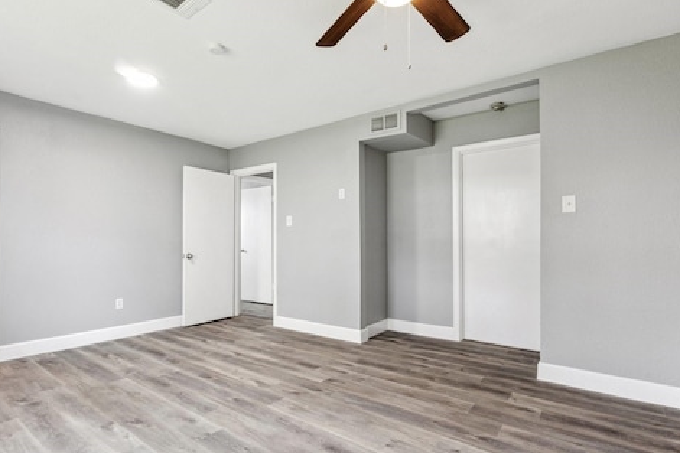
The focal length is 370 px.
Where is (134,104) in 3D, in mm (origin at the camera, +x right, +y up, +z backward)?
(-2090, 1234, -3513)

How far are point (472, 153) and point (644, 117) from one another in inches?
60.7

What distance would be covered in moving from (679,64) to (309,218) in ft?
10.8

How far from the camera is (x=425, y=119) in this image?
4.22 metres

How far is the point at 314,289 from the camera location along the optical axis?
441 cm

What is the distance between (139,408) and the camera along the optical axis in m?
2.27

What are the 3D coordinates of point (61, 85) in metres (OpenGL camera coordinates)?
(-2.48, 1.25, -3.00)

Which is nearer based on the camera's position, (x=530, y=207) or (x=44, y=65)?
(x=44, y=65)

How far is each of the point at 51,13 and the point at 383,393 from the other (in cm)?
333

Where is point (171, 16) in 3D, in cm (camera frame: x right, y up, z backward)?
(-105, 130, -218)

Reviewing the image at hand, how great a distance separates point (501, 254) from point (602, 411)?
5.72ft

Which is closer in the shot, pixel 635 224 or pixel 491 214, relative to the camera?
pixel 635 224

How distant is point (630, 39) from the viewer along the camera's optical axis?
9.19 ft

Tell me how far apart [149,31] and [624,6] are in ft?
9.53

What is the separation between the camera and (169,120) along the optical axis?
401 cm

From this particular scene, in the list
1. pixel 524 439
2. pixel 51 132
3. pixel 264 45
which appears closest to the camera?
pixel 524 439

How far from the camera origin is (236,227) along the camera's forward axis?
5240 millimetres

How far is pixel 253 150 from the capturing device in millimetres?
5082

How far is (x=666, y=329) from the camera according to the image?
273 cm

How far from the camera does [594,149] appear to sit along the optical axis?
298 cm

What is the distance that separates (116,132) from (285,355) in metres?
3.11

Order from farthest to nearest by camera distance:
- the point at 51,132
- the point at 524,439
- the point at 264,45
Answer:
the point at 51,132 > the point at 264,45 > the point at 524,439

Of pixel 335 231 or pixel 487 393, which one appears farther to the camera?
pixel 335 231
